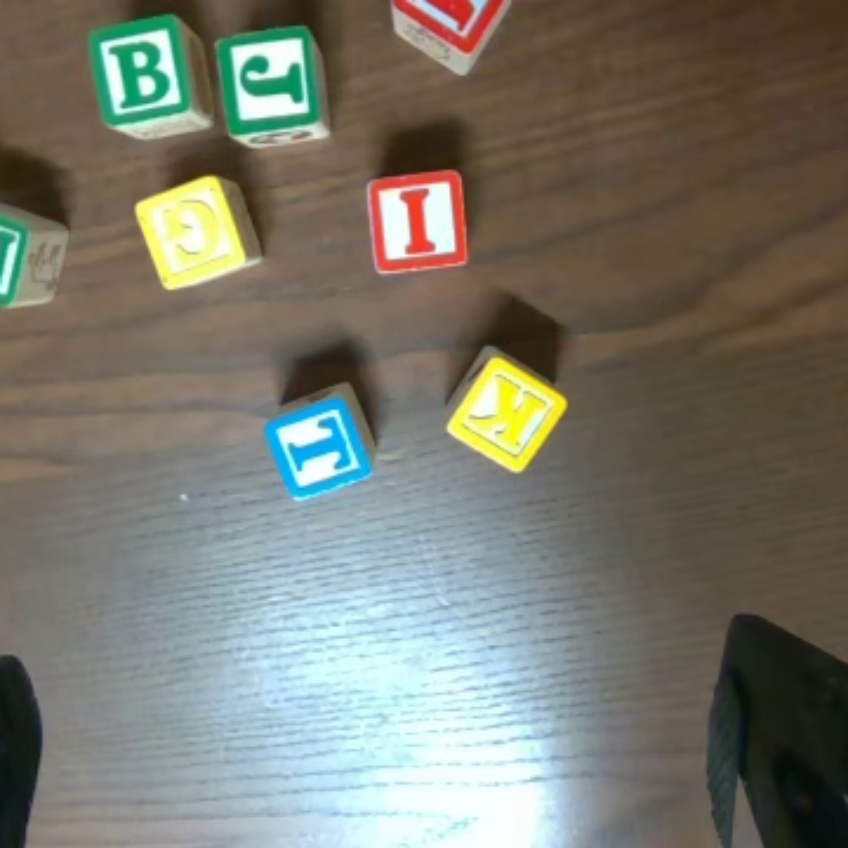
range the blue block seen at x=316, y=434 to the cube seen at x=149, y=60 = 132 millimeters
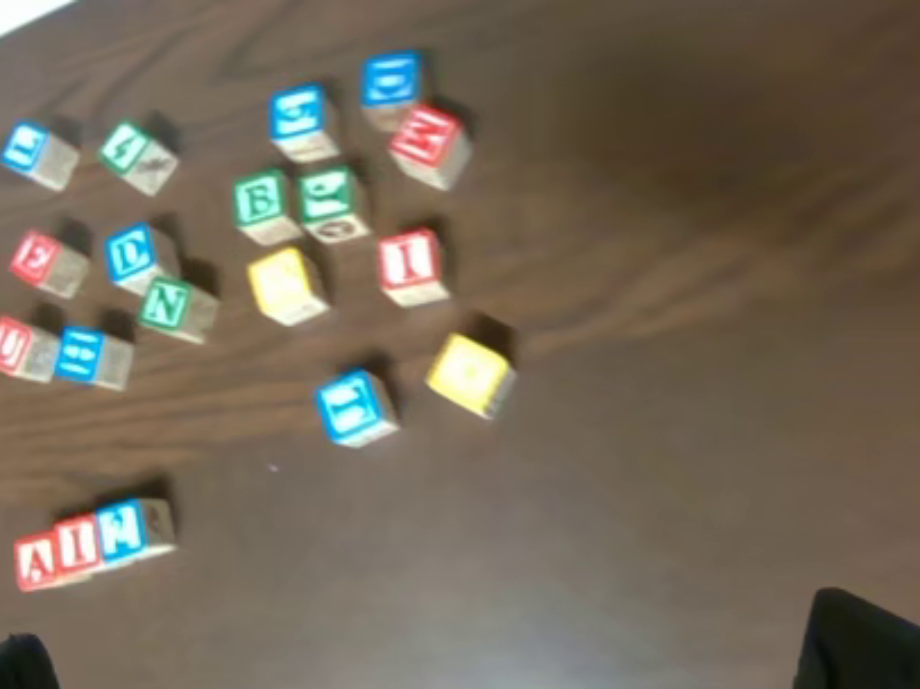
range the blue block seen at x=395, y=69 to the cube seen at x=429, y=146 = 53 millimeters
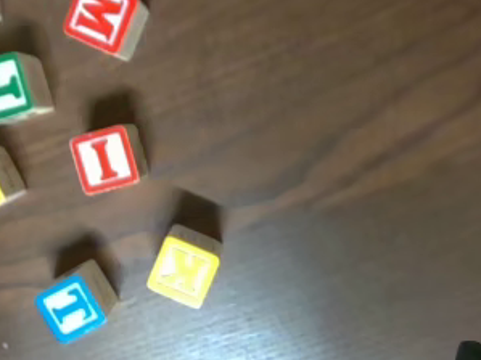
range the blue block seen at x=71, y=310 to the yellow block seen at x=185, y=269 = 67 millimeters
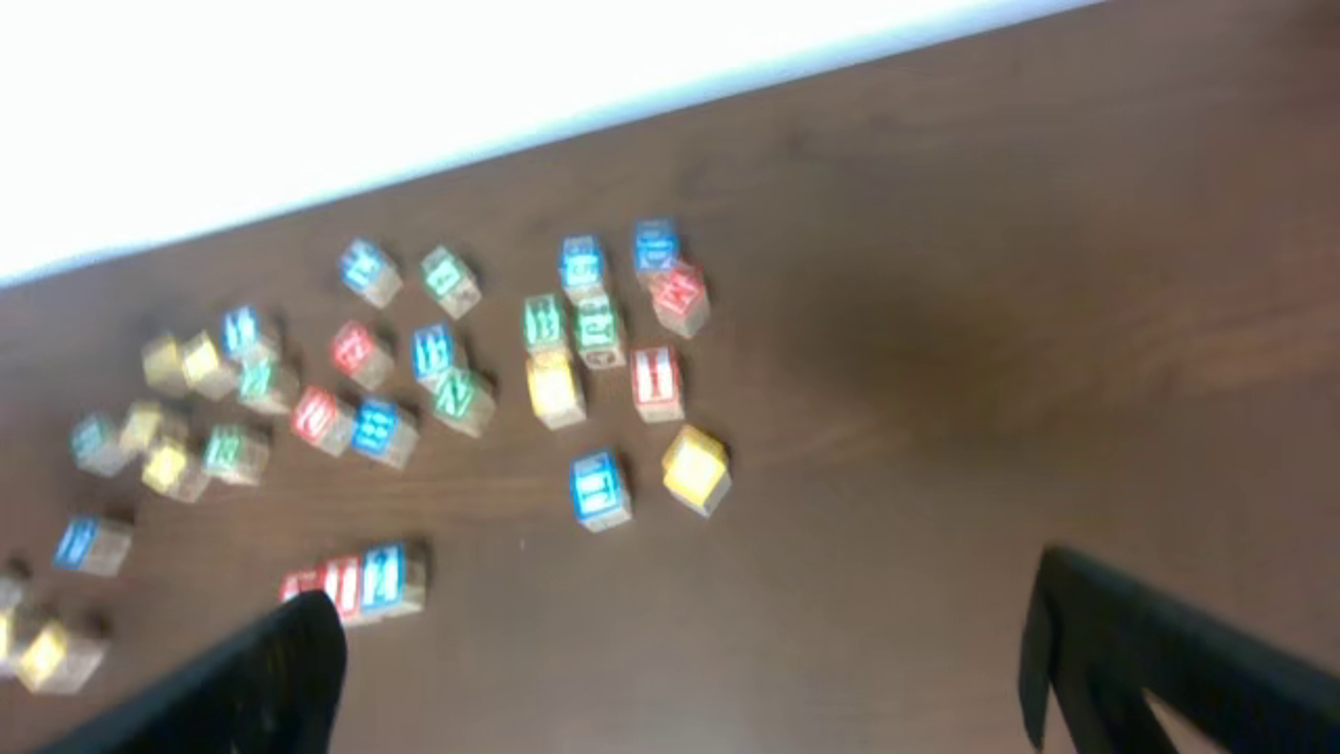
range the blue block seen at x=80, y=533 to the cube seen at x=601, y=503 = 409 millimeters
